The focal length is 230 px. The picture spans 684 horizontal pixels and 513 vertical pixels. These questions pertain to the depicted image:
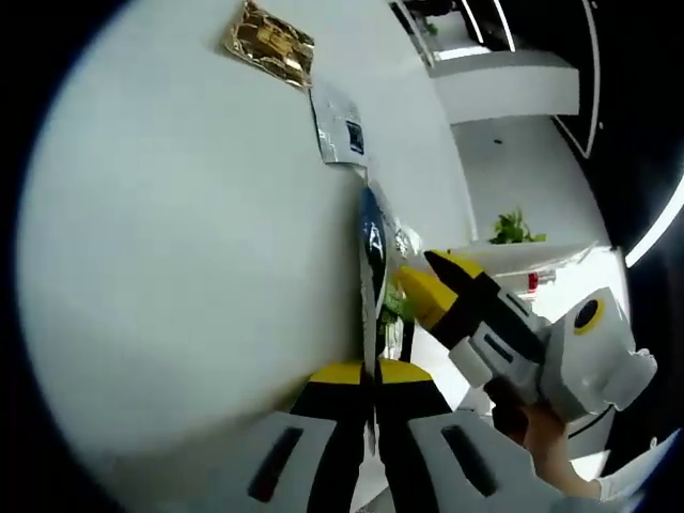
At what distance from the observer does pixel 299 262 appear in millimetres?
92

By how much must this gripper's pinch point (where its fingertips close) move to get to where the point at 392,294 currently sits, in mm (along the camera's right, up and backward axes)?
(22, 30, -28)

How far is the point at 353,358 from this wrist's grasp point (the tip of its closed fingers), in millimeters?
7

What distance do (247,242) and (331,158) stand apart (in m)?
0.071

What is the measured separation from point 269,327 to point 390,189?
14.5cm

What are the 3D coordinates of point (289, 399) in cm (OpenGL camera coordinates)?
(-3.1, -5.6, -7.8)

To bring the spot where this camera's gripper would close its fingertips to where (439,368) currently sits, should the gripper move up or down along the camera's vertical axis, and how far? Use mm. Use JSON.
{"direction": "down", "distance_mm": 103}

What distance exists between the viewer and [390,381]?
84 mm

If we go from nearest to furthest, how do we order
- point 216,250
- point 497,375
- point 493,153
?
point 216,250 → point 497,375 → point 493,153

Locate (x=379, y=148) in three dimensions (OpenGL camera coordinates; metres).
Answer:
(0.013, 0.096, -0.171)

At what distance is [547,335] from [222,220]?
0.700ft

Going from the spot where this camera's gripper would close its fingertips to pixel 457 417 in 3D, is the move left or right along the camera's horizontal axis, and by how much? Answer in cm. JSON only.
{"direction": "right", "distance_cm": 3.3}

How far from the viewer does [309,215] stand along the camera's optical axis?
0.326ft

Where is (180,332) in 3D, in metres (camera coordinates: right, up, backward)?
(-0.053, -0.020, -0.047)

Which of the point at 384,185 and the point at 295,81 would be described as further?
the point at 384,185

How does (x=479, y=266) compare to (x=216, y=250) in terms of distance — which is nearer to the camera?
(x=216, y=250)

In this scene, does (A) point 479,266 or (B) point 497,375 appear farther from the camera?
(A) point 479,266

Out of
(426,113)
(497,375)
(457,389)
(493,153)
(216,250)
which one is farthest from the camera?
(493,153)

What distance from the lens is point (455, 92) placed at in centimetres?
181.2

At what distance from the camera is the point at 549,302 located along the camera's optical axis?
166.0 cm

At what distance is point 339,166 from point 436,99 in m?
0.816

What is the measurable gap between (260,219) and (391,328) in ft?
0.359

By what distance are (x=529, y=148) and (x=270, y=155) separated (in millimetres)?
3313

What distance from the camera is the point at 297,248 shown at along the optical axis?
0.092 m

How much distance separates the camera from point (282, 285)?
0.274 ft

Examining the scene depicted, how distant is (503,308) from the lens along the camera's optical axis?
0.490 feet

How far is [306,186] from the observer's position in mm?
98
